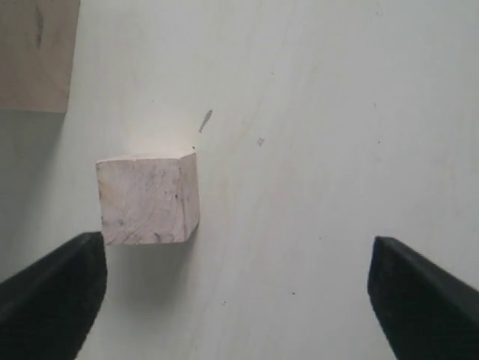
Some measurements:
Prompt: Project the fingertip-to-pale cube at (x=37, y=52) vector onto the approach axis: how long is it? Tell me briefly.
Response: Estimated 7.9 centimetres.

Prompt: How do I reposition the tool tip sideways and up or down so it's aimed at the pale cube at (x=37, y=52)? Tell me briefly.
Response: Adjust 9.5 centimetres left and 5.9 centimetres up.

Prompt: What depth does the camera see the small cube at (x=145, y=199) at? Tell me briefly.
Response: 16.7 centimetres.

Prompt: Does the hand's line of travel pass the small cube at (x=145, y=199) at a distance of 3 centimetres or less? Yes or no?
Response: No.

